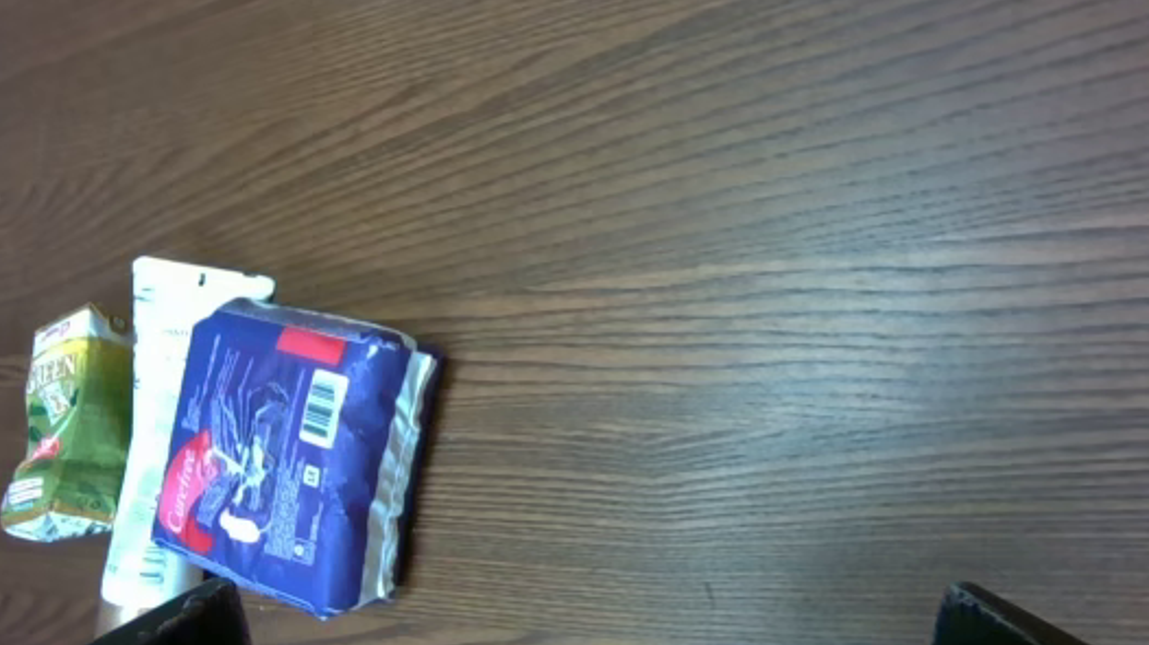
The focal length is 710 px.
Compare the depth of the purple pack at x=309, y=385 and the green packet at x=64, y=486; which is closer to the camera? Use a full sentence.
Looking at the purple pack at x=309, y=385 and the green packet at x=64, y=486, the camera sits closer to the purple pack.

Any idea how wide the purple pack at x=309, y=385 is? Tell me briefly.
The purple pack at x=309, y=385 has a width of 12.5 cm.

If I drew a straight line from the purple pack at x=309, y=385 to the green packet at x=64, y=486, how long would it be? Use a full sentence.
The green packet at x=64, y=486 lies at a distance from the purple pack at x=309, y=385 of about 18.7 cm.

